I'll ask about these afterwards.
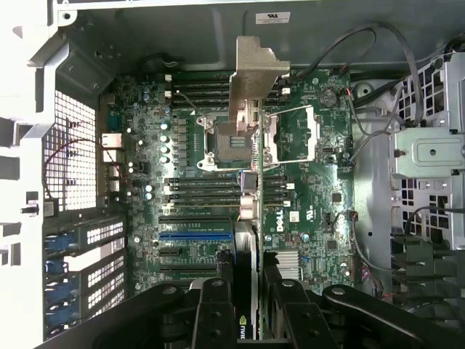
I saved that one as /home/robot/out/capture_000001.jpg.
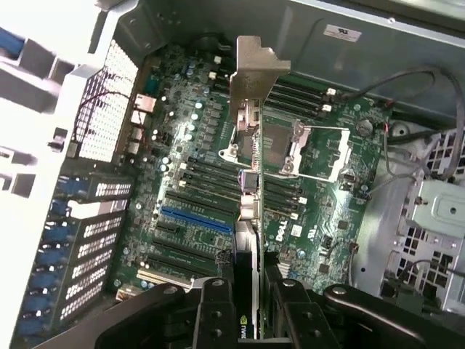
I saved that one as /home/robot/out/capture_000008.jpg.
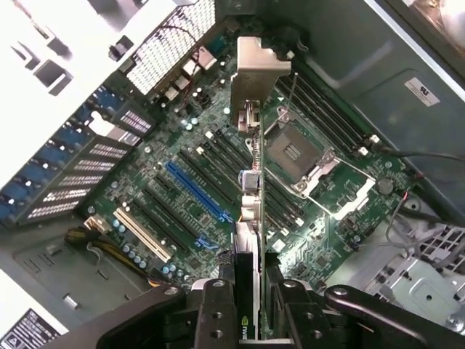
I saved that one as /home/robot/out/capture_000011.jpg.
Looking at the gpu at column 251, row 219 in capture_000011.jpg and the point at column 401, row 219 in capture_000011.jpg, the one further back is the point at column 401, row 219 in capture_000011.jpg.
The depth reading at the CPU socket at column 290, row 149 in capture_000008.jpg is 350 millimeters.
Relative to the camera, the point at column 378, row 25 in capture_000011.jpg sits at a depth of 219 millimeters.
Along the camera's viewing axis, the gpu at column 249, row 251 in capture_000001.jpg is 140 millimeters out.
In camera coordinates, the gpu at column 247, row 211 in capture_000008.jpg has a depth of 152 millimeters.
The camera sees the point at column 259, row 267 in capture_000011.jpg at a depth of 136 millimeters.
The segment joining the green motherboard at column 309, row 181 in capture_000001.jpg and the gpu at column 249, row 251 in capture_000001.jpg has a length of 232 millimeters.
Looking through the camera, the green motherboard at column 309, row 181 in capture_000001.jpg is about 353 millimeters away.
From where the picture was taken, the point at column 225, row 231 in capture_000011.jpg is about 350 millimeters away.
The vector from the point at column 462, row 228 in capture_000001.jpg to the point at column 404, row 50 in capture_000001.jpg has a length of 180 millimeters.
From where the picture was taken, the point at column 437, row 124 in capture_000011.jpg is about 265 millimeters away.
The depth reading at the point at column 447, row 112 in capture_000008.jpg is 338 millimeters.
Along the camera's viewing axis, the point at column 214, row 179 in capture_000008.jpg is 354 millimeters out.
